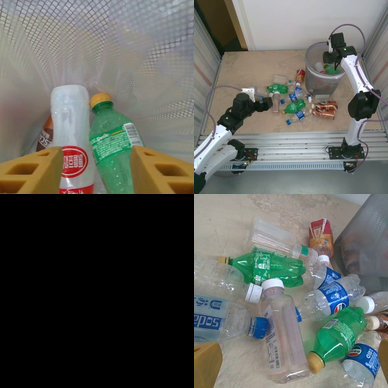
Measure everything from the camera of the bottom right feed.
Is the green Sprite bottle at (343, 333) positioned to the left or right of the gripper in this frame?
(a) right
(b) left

a

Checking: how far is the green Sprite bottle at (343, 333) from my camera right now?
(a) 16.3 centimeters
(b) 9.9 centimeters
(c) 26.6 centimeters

c

